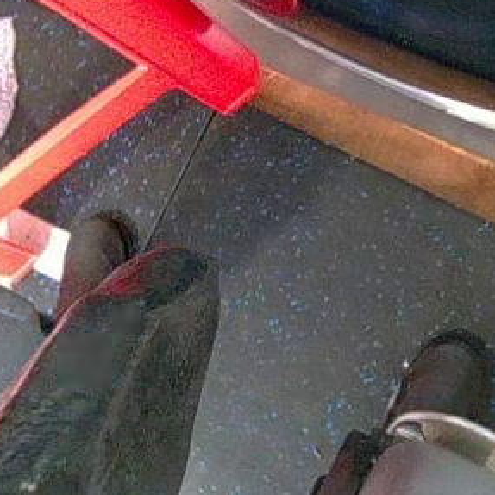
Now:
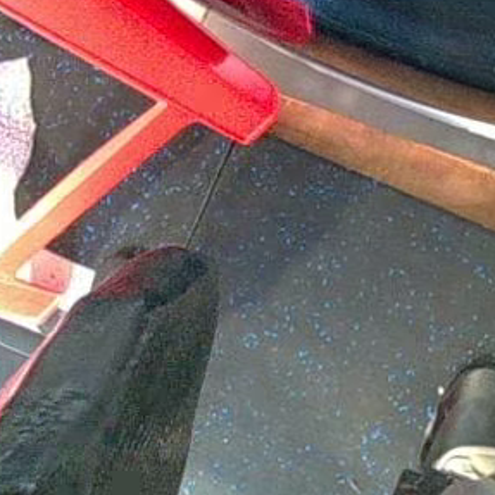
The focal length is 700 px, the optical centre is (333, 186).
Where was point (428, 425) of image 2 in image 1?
[391, 397]
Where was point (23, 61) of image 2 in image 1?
[7, 20]
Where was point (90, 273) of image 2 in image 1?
[66, 235]
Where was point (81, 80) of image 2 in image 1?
[65, 42]
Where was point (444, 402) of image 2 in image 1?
[408, 375]
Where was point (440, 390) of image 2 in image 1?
[405, 364]
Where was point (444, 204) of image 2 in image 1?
[419, 183]
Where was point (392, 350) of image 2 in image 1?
[360, 323]
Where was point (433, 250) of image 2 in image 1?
[406, 227]
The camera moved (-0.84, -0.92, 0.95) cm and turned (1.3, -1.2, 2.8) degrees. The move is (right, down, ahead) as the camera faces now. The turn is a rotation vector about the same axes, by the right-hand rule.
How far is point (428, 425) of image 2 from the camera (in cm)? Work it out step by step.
Match in image 1: (391, 397)
Lens distortion: small
Without the rotation = (391, 397) rotated by (-1.3, 1.2, -2.8) degrees = (417, 411)
Shift in y = 411 − 425 = -14 px
Pixels from centre = 411 − 186 = 225 px
Depth = (focal length × move down − pixels from centre × move ahead) / shift = (700 × (-0.92) − 225 × 0.95) / (-14) = (-644 − 213.75) / (-14) = -857.75 / (-14) = 61.3 cm
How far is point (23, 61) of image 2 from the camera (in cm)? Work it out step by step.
Match in image 1: (7, 20)
Lens distortion: small
Without the rotation = (7, 20) rotated by (-1.3, 1.2, -2.8) degrees = (19, 54)
Shift in y = 54 − 61 = -7 px, too small to triangulate
Depth by eye ≈ 74.3 cm
